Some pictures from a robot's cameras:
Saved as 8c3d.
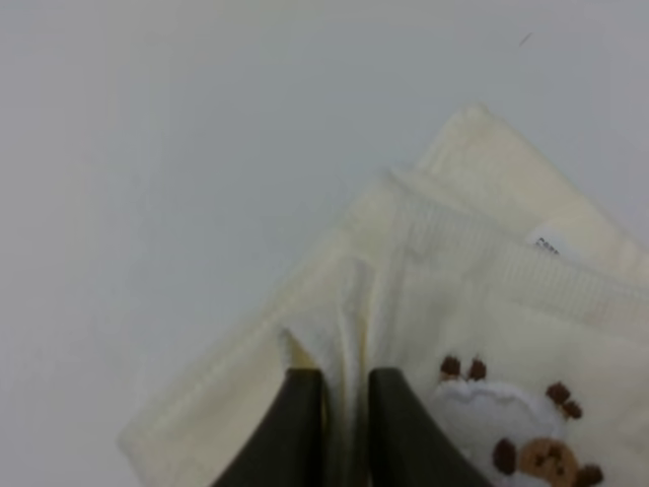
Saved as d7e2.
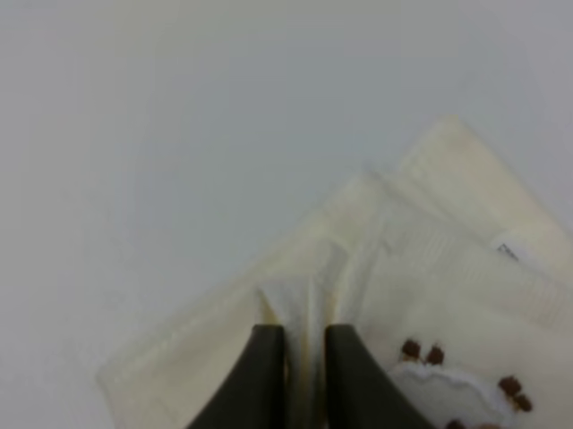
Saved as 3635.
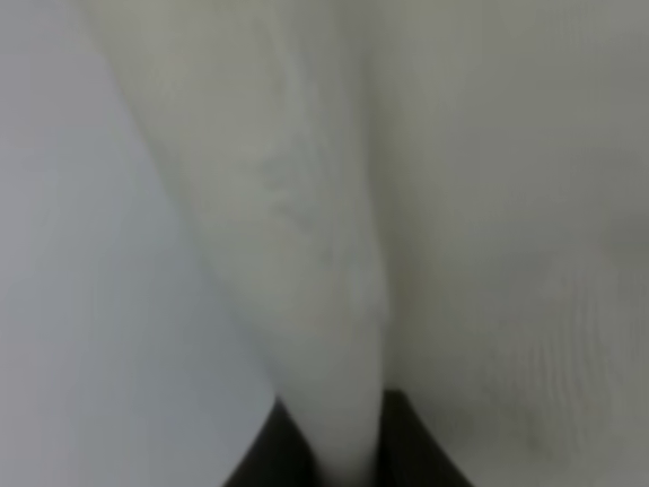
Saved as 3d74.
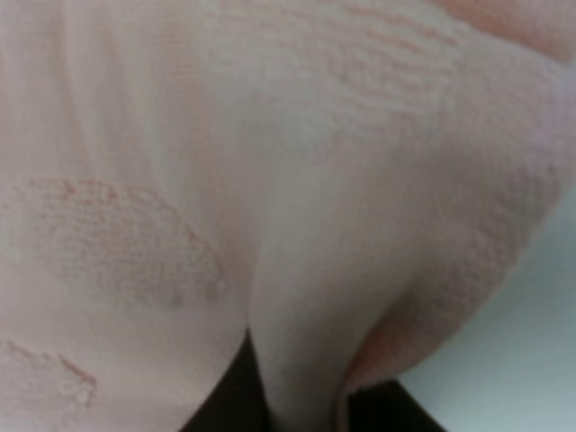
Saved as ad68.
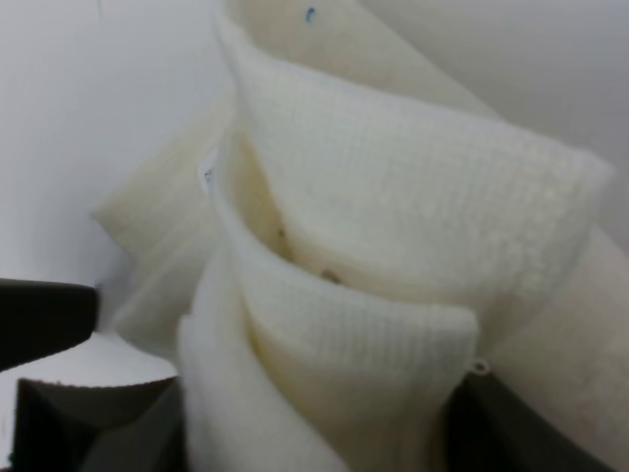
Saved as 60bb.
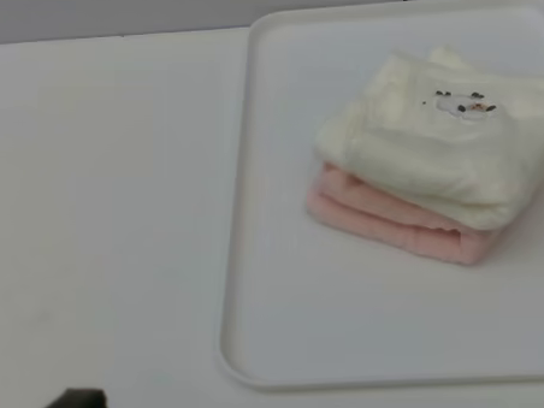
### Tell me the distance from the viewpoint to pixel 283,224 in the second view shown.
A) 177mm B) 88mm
A

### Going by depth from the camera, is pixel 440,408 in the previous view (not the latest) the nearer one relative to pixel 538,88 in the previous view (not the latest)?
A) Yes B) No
A

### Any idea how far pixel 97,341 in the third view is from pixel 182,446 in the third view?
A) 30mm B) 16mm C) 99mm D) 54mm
A

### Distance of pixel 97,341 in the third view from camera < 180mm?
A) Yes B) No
A

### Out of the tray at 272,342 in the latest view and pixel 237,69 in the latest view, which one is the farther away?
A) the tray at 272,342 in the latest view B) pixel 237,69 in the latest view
B

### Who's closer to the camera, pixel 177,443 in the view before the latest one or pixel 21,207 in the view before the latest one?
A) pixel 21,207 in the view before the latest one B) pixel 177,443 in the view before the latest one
B

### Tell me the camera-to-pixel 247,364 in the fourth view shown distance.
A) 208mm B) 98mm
B

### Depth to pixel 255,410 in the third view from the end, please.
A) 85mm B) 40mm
A

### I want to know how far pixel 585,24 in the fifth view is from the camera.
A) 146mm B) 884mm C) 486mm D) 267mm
A

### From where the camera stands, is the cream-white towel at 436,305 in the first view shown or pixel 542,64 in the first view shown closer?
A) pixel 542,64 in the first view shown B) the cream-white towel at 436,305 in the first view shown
B

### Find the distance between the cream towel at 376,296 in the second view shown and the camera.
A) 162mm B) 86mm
A

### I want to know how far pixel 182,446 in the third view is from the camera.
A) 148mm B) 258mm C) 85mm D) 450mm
A

